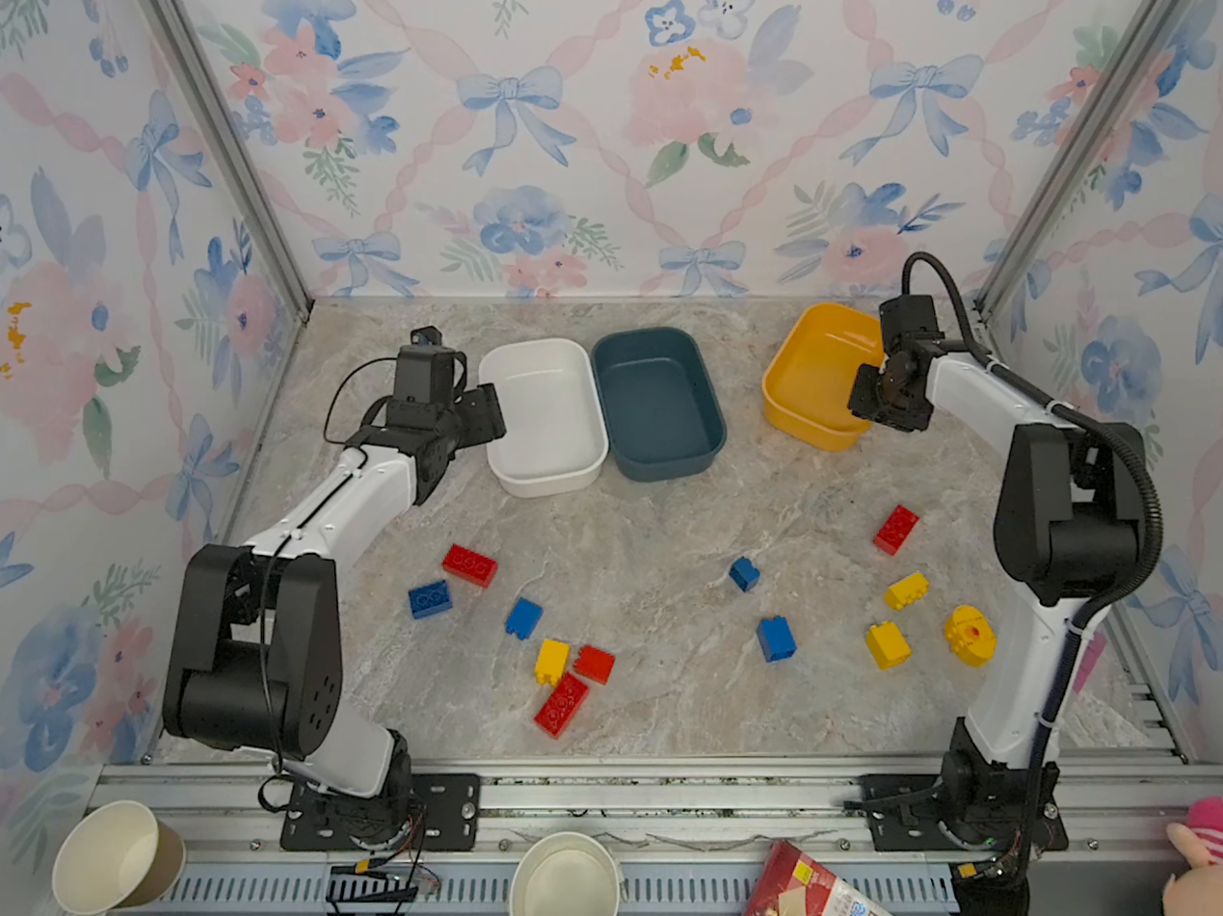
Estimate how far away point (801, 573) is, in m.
0.929
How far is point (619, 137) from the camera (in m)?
1.033
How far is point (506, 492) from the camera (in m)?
0.992
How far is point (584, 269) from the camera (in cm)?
121.9
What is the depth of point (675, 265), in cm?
121.6
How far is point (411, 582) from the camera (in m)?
0.918
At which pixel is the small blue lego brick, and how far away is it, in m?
(745, 575), 0.896 m
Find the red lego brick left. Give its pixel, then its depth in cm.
(468, 563), 91.1 cm
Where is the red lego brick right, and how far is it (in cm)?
(894, 533), 94.3 cm
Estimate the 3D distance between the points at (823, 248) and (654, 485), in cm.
50.3
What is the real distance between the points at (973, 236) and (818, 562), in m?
0.620
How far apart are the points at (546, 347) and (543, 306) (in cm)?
17.0
